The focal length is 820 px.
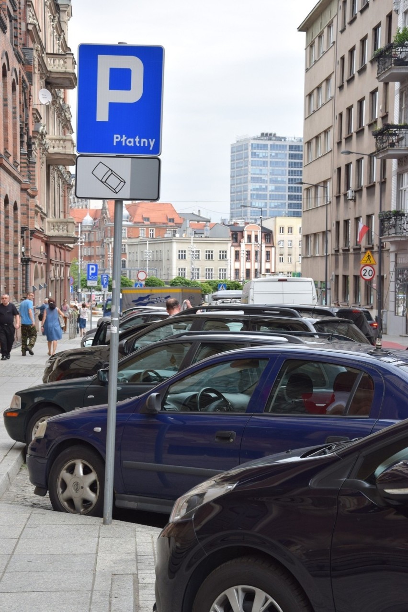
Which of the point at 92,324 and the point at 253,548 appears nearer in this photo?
the point at 253,548

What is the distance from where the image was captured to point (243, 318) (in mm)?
10195

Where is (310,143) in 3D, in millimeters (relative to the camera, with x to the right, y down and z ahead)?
(8378, -12860, 64500)

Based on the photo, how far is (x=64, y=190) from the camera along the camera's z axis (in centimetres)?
5644

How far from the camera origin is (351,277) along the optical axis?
50.0 metres

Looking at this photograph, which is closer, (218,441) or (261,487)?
(261,487)

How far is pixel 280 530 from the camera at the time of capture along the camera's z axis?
3320 millimetres

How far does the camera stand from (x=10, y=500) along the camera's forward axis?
750 centimetres

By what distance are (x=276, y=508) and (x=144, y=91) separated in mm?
3525

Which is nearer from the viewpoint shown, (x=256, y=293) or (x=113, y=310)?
(x=113, y=310)

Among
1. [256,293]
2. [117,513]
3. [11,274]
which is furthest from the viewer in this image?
[11,274]

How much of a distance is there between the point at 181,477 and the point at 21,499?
7.43ft

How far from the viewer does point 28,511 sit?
6363 millimetres

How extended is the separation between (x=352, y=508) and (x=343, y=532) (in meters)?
0.10

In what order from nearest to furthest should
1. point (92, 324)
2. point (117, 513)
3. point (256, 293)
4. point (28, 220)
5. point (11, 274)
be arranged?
point (117, 513), point (256, 293), point (11, 274), point (28, 220), point (92, 324)

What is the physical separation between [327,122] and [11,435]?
5183 cm

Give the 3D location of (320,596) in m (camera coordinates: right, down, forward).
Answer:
(0.46, 1.13, 3.19)

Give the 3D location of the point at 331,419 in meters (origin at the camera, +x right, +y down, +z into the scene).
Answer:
(0.88, 0.78, 5.61)

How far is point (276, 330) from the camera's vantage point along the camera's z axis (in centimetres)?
993

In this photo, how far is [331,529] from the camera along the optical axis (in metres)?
3.19

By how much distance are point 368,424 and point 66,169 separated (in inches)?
2114

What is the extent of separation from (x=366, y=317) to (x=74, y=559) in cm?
1345

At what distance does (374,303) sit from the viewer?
44.3 m
